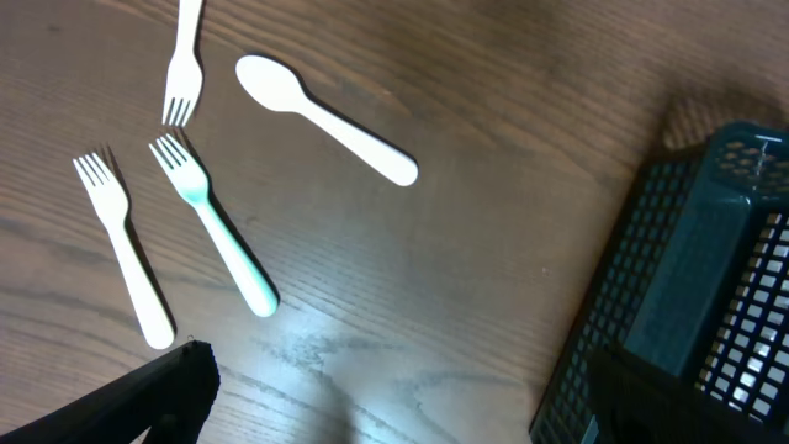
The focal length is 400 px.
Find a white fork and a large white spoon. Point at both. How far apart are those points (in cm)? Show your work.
White fork: at (188, 176), depth ≈ 31.5 cm
Large white spoon: at (269, 82), depth ≈ 31.1 cm
Offset in the image plane ≈ 9.9 cm
Depth offset = 31.5 - 31.1 = 0.4 cm
Total distance = sqrt(offset in the image plane^2 + depth offset^2) = sqrt(9.9^2 + 0.4^2) = 9.9 cm
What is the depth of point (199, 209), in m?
0.32
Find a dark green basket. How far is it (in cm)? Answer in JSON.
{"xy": [686, 301], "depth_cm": 33.0}
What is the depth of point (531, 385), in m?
0.34
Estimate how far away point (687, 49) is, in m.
0.32
